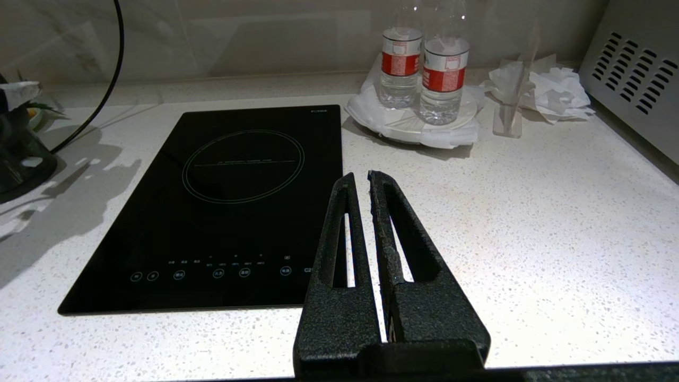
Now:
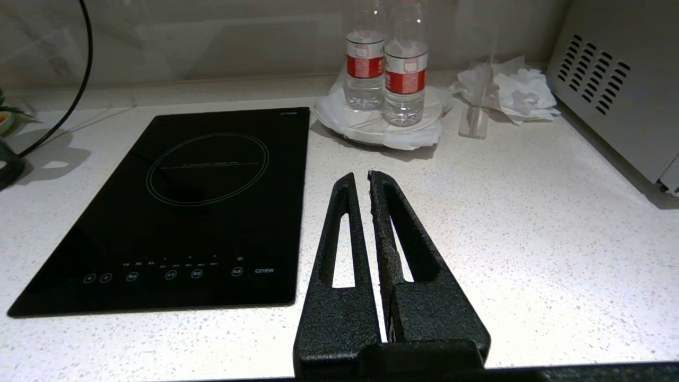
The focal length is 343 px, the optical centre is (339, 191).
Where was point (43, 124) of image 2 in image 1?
[71, 120]
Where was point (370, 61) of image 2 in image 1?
[407, 59]
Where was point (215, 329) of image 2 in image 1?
[269, 328]
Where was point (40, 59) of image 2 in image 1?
[69, 55]
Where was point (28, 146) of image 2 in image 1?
[59, 143]
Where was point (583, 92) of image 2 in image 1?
[622, 91]
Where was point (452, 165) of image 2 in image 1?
[491, 164]
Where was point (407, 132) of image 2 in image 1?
[445, 131]
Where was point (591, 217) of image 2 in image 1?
[639, 218]
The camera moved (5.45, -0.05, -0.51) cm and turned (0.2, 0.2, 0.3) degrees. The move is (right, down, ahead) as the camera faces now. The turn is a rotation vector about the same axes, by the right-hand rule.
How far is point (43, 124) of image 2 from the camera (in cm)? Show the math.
Match in image 1: (71, 120)
Lens distortion: small
With the camera's turn undone = (71, 120) rotated by (-0.2, -0.2, -0.3) degrees = (69, 122)
Disparity in x = 69 - 43 = 26 px
Pixels from centre = 69 - 339 = -270 px
Depth = (focal length * move right - pixels from centre * move ahead) / disparity = (343 * 5.45 - (-270) * (-0.51)) / 26 = (1869.35 - 137.7) / 26 = 1731.65 / 26 = 66.6 cm
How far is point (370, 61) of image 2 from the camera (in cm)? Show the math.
Match in image 1: (407, 59)
Lens distortion: small
With the camera's turn undone = (407, 59) rotated by (-0.2, -0.2, -0.3) degrees = (405, 60)
Disparity in x = 405 - 370 = 35 px
Pixels from centre = 405 - 339 = 66 px
Depth = (focal length * move right - pixels from centre * move ahead) / disparity = (343 * 5.45 - 66 * (-0.51)) / 35 = (1869.35 - (-33.66)) / 35 = 1903.01 / 35 = 54.4 cm
